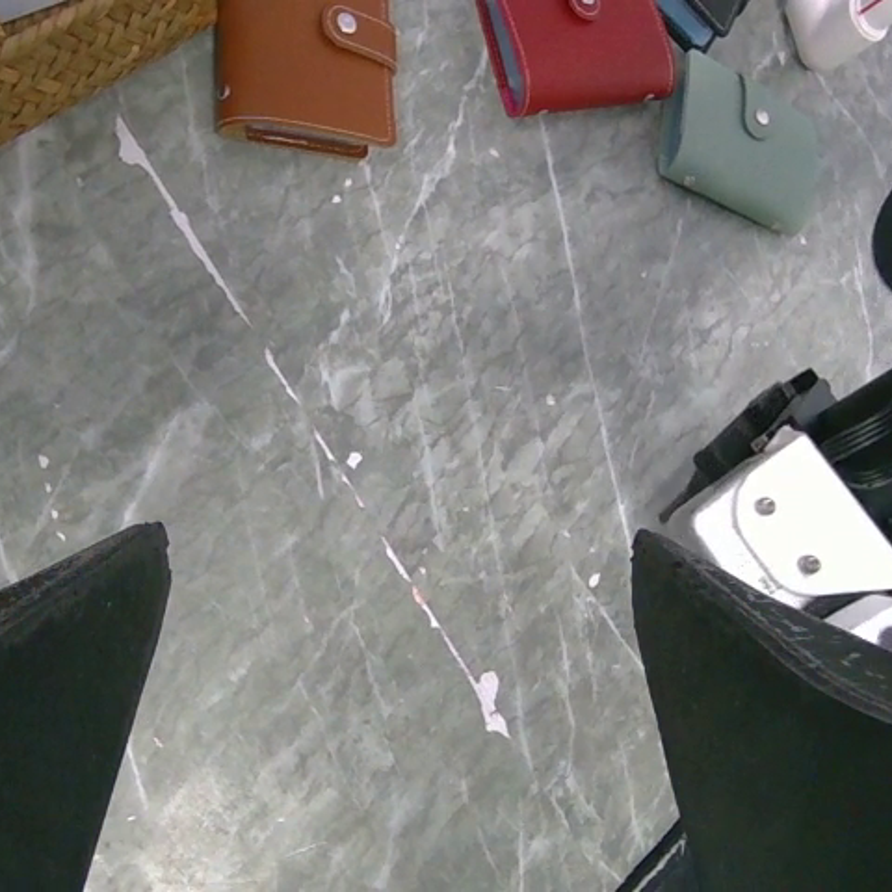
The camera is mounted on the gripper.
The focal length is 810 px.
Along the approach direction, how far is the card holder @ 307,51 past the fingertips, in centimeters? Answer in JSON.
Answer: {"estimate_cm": 28.1}
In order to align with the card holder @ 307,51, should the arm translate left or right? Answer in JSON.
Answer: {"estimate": "left"}
